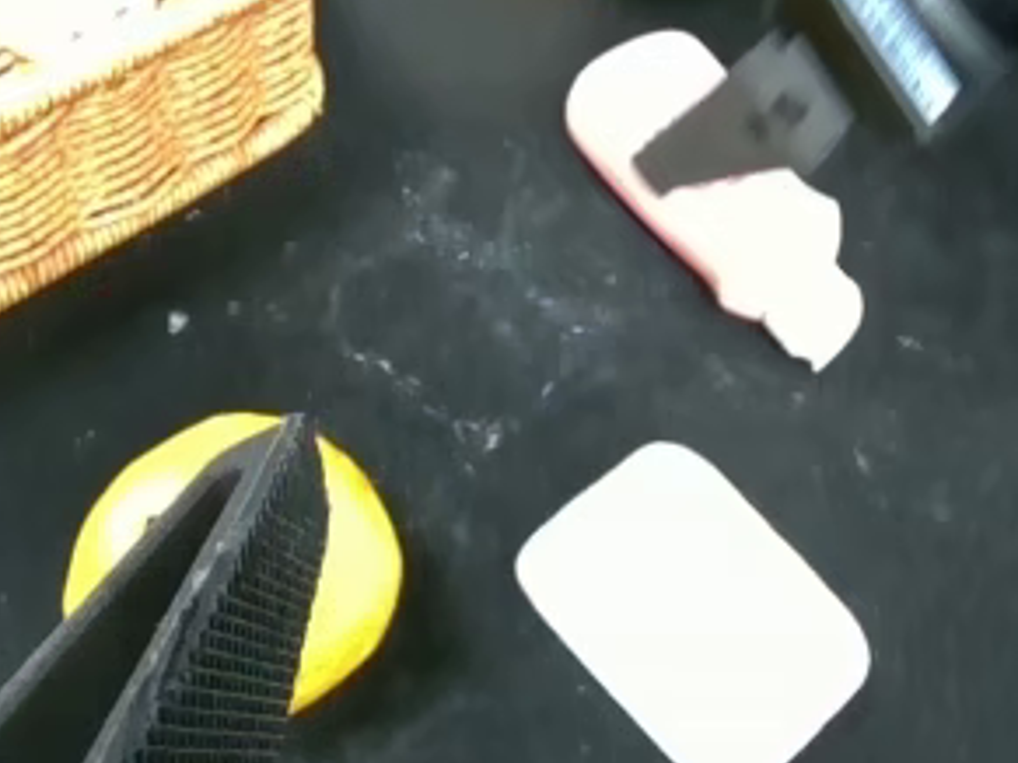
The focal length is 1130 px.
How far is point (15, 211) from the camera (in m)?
0.276
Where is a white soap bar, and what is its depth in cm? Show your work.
Location: (697, 617)
Endpoints: (582, 494), (811, 740)
Apparent size = √((811 - 582)² + (740 - 494)²) = 336 px
Physical size ≈ 8.8 cm
Distance from the camera = focal length × physical size / apparent size = 1130 × 8.8 / 336 = 29.6 cm
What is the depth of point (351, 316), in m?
0.322
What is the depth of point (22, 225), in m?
0.281
